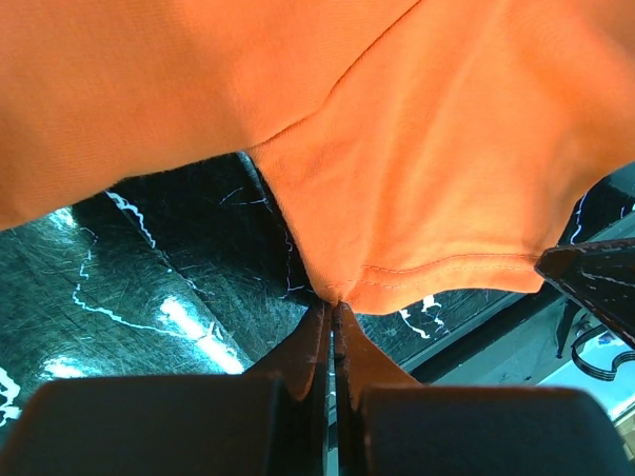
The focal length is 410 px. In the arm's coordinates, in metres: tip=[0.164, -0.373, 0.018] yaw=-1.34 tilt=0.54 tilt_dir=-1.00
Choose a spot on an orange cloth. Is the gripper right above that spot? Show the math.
Orange cloth: at (427, 137)
Where the gripper would land: (333, 309)
Error right in the image ≈ 0.033 m
Error up in the image ≈ 0.059 m
Image right, in the arm's axes = (cos(yaw), sin(yaw)) = (cos(-1.34), sin(-1.34)) = (0.229, -0.973)
Image up, in the arm's axes = (-sin(yaw), cos(yaw)) = (0.973, 0.229)
Move = error right · image right + error up · image up = 0.033 · (0.229, -0.973) + 0.059 · (0.973, 0.229) = (0.065, -0.019) m
New position = tip + move = (0.164, -0.373) + (0.065, -0.019) = (0.229, -0.392) m
Length of the move = √(0.065² + (-0.019)²) = 0.068 m
Lined up (within 0.02 m)? 0.068 ≥ 0.02, so no
